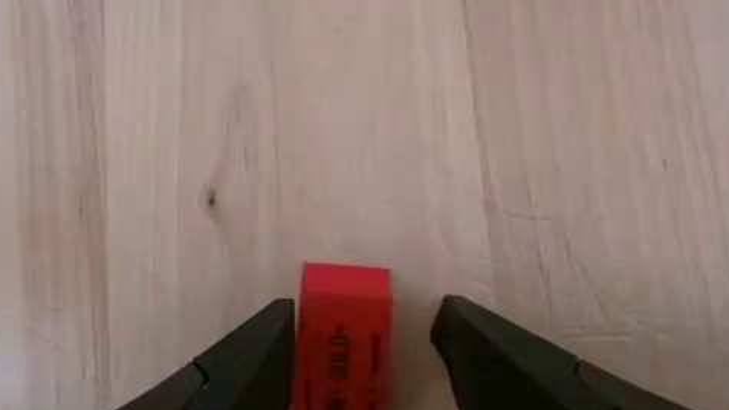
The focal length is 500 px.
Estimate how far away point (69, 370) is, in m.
0.106
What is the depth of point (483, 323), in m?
0.089
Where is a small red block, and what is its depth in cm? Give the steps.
Location: (343, 377)
Opposite edges: (297, 381), (385, 388)
Apparent span = √((385 − 297)² + (388 − 381)²) = 88 px
True span ≈ 1.5 cm
Distance = focal length × true span ÷ apparent span = 500 × 1.5 ÷ 88 = 8.5 cm
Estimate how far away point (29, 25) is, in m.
0.115
